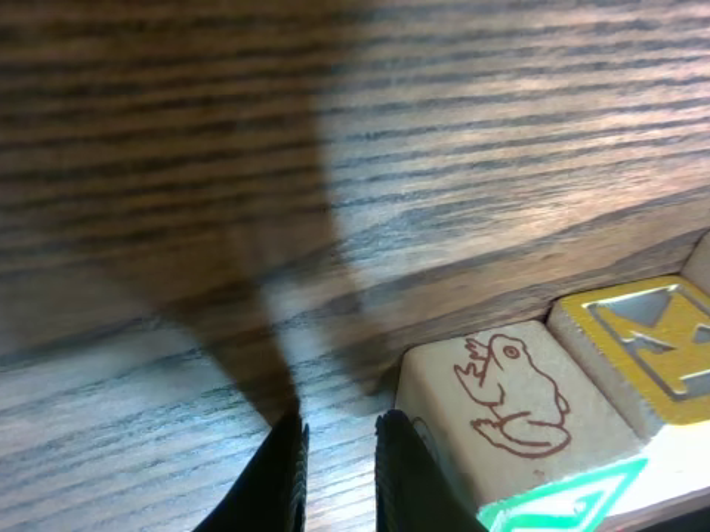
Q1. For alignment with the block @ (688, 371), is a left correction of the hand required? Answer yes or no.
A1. no

